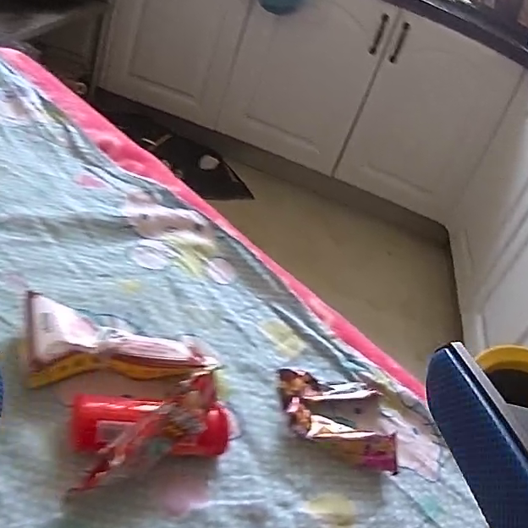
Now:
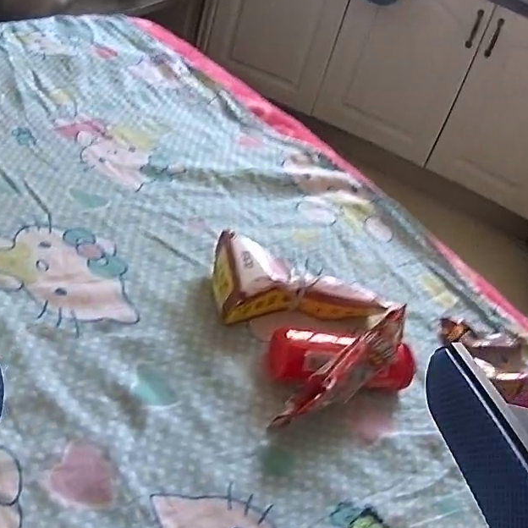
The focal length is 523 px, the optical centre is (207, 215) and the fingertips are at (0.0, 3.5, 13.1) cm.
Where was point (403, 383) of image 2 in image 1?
[219, 450]
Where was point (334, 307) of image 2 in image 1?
[146, 368]
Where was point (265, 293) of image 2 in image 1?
[65, 357]
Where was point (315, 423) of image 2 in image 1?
[117, 494]
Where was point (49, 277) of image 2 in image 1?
out of view
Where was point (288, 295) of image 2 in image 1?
[96, 357]
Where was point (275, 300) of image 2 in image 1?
[82, 363]
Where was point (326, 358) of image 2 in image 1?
[120, 429]
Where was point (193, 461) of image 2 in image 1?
out of view
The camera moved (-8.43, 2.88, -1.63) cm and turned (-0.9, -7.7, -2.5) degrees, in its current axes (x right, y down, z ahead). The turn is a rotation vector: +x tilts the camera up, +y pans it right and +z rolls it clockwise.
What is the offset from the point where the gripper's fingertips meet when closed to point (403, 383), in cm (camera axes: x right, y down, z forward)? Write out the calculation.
Same point in image 1: (219, 450)
Lens distortion: too large to triangulate
Depth by eye ≈ 30.0 cm
Right of the camera ≈ 12.3 cm
Down from the camera ≈ 10.6 cm
Offset = (right, down, depth) − fingertips = (12.3, 10.6, 30.0) − (0.0, 3.5, 13.1) = (12.3, 7.1, 16.9) cm
Between the fingers? no
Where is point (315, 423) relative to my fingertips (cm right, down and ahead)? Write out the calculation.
Same point in image 1: (117, 494)
Lens distortion: too large to triangulate
Depth by eye ≈ 27.9 cm
Right of the camera ≈ 6.2 cm
Down from the camera ≈ 12.0 cm
Offset = (right, down, depth) − fingertips = (6.2, 12.0, 27.9) − (0.0, 3.5, 13.1) = (6.2, 8.5, 14.8) cm
Between the fingers? no
